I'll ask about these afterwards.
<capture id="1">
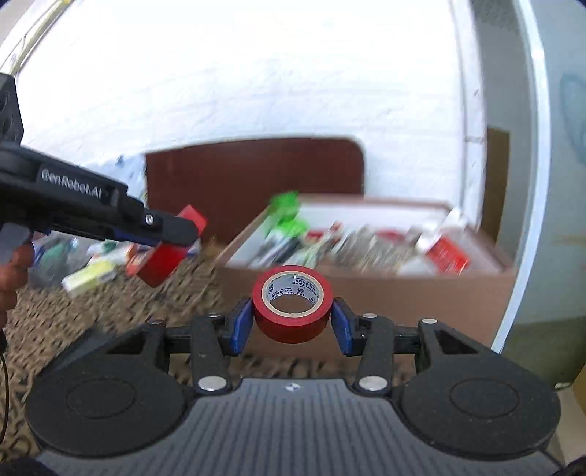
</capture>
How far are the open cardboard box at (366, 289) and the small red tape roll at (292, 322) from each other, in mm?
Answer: Approx. 127 mm
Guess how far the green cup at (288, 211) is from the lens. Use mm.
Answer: Approx. 410 mm
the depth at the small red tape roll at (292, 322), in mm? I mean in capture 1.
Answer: Approx. 114 mm
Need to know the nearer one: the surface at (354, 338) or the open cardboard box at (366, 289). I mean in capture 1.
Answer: The surface at (354, 338)
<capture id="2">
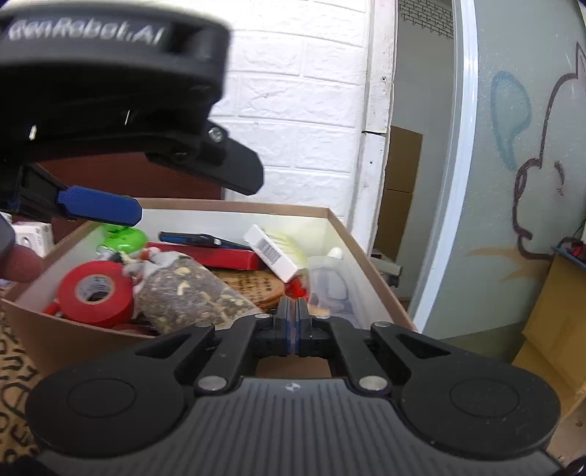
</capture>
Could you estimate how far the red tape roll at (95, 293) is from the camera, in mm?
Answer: Approx. 176 mm
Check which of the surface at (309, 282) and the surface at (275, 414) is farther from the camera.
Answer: The surface at (309, 282)
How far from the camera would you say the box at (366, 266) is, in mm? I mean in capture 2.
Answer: Approx. 242 mm
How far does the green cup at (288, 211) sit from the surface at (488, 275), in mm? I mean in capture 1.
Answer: Approx. 289 mm
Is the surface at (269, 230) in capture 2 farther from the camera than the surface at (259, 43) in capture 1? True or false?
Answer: False
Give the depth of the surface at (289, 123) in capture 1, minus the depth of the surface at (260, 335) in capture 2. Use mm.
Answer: 412 mm
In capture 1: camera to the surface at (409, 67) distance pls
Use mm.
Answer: Approx. 415 mm
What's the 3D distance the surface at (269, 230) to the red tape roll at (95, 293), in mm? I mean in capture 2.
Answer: Approx. 247 mm
